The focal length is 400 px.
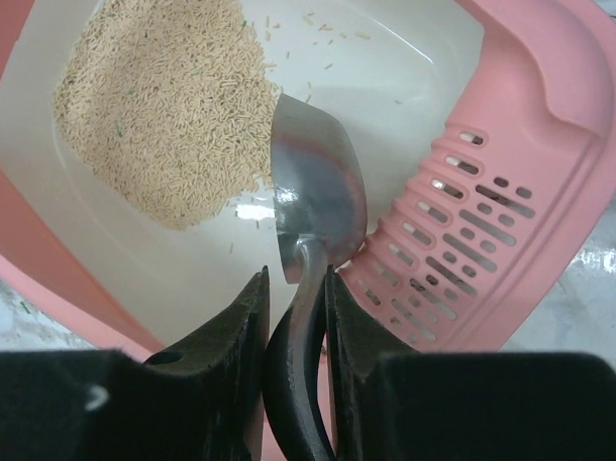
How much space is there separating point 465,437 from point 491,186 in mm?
160

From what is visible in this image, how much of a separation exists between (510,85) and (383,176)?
11.5 cm

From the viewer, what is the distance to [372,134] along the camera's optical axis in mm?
277

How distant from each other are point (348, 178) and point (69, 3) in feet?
1.166

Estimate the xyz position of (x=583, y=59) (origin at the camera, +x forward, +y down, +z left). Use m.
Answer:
(0.151, -0.067, -0.107)

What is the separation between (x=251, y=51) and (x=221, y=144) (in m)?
0.077

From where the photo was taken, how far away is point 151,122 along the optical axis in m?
0.330

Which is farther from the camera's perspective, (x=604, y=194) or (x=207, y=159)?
(x=207, y=159)

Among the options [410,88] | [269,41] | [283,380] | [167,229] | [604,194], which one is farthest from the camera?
[167,229]

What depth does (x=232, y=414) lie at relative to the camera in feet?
0.258

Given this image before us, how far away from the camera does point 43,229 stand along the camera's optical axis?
0.258m

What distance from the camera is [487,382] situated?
33mm

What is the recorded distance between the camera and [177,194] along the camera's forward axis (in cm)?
32.7

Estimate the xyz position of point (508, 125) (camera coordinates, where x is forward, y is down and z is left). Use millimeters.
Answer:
(169, -45, -87)

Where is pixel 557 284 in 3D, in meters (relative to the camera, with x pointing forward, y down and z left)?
(0.234, 0.033, -0.151)

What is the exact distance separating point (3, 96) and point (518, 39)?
37.8 cm

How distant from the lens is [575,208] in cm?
16.2

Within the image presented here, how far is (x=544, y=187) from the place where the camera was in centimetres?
16.2

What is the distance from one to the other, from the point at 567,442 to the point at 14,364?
4.6 centimetres

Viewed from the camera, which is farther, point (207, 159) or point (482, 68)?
point (207, 159)

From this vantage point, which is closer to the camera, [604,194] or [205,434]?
[205,434]

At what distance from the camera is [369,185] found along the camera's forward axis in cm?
27.7

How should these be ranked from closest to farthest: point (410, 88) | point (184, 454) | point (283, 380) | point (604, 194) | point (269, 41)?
point (184, 454), point (283, 380), point (604, 194), point (410, 88), point (269, 41)
